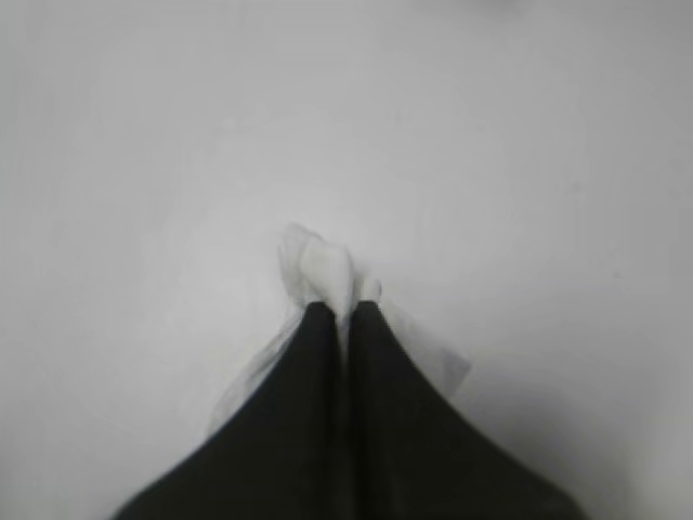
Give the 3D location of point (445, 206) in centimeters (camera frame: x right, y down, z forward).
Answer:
(2.2, -0.8, 11.9)

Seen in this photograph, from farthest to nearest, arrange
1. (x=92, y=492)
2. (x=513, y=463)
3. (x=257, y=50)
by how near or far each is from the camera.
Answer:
(x=257, y=50), (x=92, y=492), (x=513, y=463)

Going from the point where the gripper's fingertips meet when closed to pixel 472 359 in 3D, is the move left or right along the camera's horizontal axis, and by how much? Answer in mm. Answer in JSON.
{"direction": "right", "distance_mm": 27}

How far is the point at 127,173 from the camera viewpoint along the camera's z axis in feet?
0.395

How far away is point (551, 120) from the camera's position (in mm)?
125

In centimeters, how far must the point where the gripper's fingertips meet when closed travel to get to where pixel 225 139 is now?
5.6

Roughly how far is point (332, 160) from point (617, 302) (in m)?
0.069

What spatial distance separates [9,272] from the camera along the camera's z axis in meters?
0.115

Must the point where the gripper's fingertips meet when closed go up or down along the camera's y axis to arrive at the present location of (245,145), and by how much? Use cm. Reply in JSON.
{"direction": "up", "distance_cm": 4.7}

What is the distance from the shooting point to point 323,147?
12.2 centimetres

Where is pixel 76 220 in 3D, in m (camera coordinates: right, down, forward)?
(-0.060, -0.004, 0.118)

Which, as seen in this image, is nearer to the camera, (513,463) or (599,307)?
(513,463)

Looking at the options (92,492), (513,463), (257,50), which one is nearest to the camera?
(513,463)

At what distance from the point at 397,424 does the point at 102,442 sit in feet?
0.219

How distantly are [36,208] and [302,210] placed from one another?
0.059 metres

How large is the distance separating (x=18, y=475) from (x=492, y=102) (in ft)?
0.422

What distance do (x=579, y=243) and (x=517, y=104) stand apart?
3.6 cm

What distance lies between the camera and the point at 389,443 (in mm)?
70

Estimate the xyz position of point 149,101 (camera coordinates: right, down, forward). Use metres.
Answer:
(-0.046, -0.032, 0.124)

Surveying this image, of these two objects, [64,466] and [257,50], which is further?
[257,50]

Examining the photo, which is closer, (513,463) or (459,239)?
(513,463)

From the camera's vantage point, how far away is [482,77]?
0.128 metres

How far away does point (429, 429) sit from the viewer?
0.074 meters

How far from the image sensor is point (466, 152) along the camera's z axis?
12.2 centimetres

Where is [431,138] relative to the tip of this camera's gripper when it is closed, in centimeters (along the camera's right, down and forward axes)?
(2.0, -4.9, 0.2)

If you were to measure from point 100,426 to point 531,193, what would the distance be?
10.4 centimetres

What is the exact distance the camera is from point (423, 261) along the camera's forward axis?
0.115 meters
